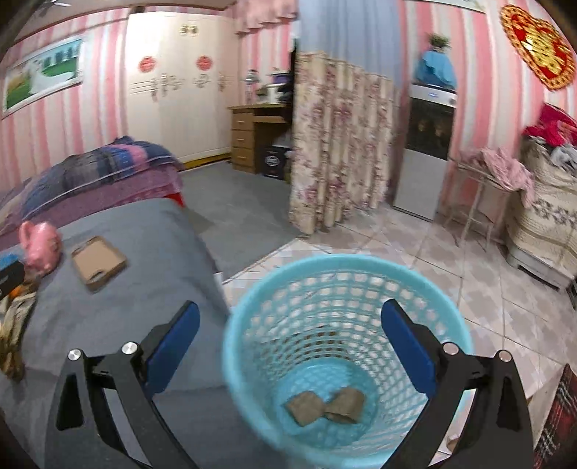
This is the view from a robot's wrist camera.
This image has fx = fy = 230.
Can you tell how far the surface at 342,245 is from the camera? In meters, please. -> 1.221 m
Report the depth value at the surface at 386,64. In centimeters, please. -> 102.0 cm
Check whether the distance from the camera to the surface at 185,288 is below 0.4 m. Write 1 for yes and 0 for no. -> 1
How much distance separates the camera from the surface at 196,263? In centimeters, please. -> 32.1 cm
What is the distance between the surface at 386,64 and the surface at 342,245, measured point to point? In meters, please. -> 1.188 m
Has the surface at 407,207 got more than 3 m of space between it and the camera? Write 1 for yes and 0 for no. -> 0
